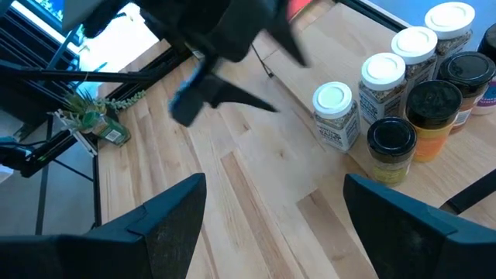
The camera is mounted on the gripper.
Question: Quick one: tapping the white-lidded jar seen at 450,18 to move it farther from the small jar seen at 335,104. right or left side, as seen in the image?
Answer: left

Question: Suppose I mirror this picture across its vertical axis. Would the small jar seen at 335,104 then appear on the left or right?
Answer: left

